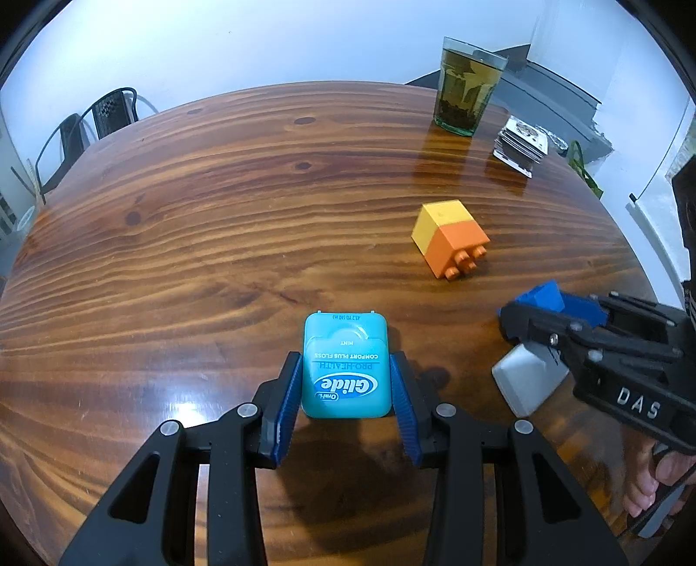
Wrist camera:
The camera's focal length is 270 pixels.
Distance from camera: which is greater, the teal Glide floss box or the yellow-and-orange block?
the yellow-and-orange block
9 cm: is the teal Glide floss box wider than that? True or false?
false
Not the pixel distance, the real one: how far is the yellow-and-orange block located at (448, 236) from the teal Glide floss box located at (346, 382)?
10.0 cm
